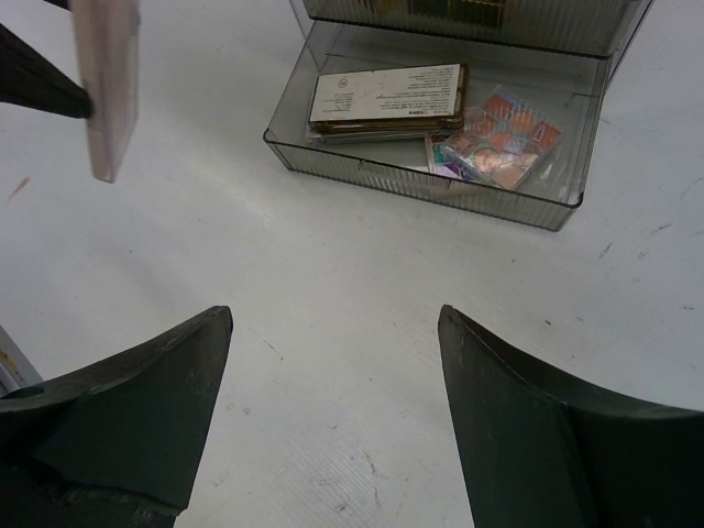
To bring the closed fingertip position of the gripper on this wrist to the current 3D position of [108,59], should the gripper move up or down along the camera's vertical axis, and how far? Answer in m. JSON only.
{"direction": "up", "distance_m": 0.098}

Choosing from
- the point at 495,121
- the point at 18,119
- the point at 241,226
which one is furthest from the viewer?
the point at 18,119

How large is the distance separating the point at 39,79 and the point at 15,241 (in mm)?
359

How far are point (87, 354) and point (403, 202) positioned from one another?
0.306 m

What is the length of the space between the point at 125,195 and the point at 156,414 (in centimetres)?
38.7

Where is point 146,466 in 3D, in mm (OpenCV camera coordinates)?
(-43, 41, 90)

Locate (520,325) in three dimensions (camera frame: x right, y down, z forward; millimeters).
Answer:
(122, 39, 311)

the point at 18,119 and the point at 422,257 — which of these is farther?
the point at 18,119

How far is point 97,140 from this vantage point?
0.184m

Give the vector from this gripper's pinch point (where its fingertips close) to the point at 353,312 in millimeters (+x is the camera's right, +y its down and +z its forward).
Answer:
(7, 17, 189)

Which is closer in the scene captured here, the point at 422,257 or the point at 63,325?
the point at 422,257

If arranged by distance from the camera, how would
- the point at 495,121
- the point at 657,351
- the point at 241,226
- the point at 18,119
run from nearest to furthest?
1. the point at 657,351
2. the point at 495,121
3. the point at 241,226
4. the point at 18,119

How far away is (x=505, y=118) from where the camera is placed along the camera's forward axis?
33.3cm

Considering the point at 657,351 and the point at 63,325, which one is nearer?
the point at 657,351

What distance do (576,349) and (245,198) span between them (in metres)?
0.295

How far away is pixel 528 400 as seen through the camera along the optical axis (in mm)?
77

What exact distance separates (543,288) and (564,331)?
3.4 centimetres

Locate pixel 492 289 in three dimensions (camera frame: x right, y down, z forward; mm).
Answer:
(105, 14, 322)

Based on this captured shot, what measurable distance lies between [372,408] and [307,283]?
11.1cm

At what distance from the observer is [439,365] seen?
1.030 ft

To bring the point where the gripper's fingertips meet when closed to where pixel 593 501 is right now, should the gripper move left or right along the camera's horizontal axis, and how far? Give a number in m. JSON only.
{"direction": "right", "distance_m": 0.041}

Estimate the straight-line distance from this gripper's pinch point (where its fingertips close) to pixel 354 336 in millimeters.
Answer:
187

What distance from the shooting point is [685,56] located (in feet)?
1.127

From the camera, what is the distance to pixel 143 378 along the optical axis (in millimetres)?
88

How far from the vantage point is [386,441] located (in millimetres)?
306

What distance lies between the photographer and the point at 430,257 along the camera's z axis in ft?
1.112

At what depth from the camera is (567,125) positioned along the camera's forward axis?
1.135 ft
